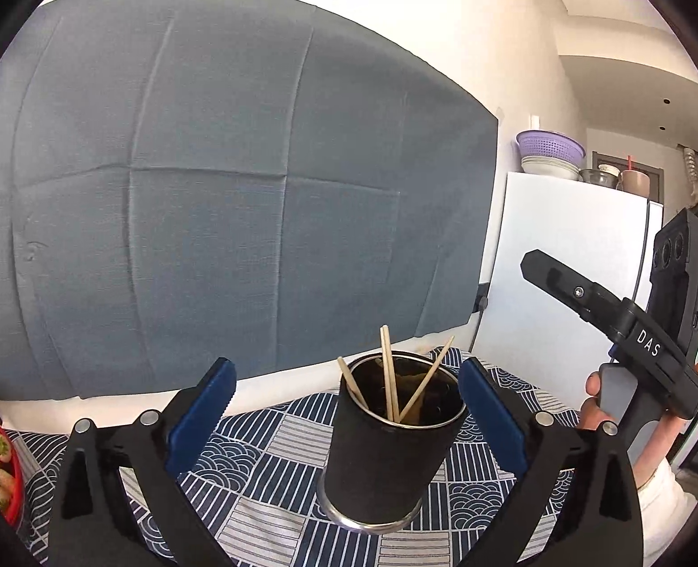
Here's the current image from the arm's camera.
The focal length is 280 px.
**Question:** Given the spot at x=173, y=179 and the spot at x=515, y=320, return the one closer to the camera.
a: the spot at x=173, y=179
b: the spot at x=515, y=320
**Answer:** a: the spot at x=173, y=179

**Question:** Checking: how far is the patterned blue-and-white cloth seen at x=257, y=475 from my camera right now?
a: 49.4 cm
b: 16.7 cm
c: 34.4 cm
d: 23.9 cm
**Answer:** d: 23.9 cm

**Question:** The spot at x=315, y=74 nearer to the lens than the spot at x=420, y=232?
a: Yes
b: No
**Answer:** a: Yes

**Question:** farther from camera: the spot at x=271, y=169 or the spot at x=316, y=279?
a: the spot at x=271, y=169
b: the spot at x=316, y=279
**Answer:** b: the spot at x=316, y=279

**Question:** Need depth of the spot at x=243, y=152 from the camera.
a: 49.1 cm
b: 29.8 cm
**Answer:** b: 29.8 cm

